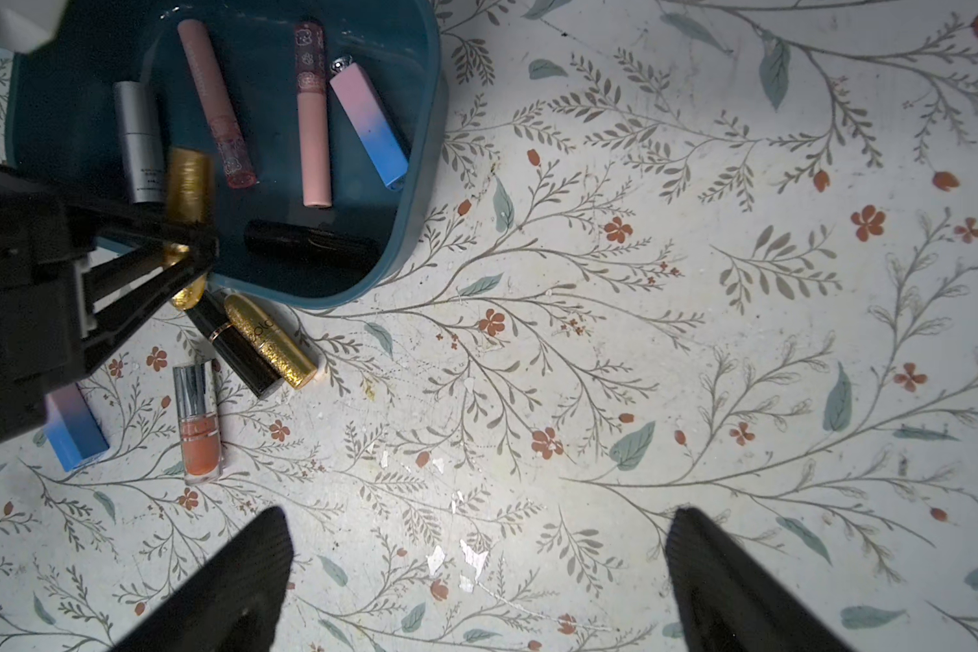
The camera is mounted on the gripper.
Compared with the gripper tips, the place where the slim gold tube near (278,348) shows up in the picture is higher.
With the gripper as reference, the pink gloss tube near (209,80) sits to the left.
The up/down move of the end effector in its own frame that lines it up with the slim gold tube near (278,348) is 6.9 cm down.
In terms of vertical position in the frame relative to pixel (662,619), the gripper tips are further up.
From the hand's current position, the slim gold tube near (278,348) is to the left.
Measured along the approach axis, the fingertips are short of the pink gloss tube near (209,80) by 23.4 cm.
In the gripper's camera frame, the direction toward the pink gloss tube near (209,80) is up.
